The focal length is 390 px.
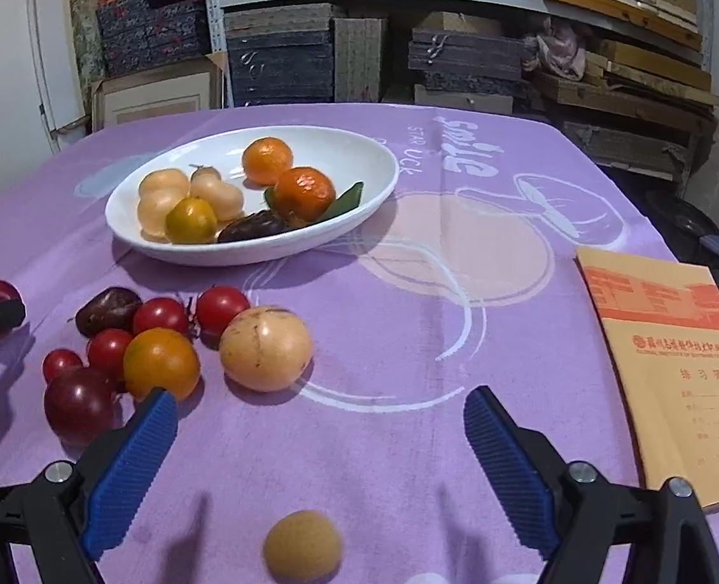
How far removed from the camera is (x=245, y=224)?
0.802 feet

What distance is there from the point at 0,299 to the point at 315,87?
135.6 cm

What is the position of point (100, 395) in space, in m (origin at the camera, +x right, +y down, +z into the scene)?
(-0.119, 0.049, 0.148)

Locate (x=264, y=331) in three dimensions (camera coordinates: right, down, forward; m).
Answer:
(-0.043, 0.018, 0.174)

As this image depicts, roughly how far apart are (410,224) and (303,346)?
6.68 inches

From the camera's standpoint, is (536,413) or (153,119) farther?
(153,119)

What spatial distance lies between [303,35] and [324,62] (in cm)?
12.8

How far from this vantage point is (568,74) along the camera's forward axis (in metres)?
1.10

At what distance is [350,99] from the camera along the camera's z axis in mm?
1316

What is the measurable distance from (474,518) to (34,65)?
1.81 meters

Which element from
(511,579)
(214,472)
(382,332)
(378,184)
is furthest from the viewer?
(378,184)

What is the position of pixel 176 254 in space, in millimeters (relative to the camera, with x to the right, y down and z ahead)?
(-115, -24, 228)

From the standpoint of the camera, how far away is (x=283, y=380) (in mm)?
176

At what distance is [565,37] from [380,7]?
70.2 cm

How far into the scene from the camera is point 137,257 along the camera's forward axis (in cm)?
27.9

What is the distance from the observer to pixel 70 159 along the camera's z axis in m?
0.54

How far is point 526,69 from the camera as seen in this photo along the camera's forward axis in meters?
1.17

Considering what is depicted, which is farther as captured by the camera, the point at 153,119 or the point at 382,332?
the point at 153,119

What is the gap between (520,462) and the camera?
79mm

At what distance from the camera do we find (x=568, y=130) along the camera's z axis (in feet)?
3.69

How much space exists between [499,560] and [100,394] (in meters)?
0.19

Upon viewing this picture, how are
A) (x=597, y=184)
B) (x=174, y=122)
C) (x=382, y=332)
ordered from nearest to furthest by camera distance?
1. (x=382, y=332)
2. (x=597, y=184)
3. (x=174, y=122)

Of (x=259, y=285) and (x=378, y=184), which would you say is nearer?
(x=259, y=285)
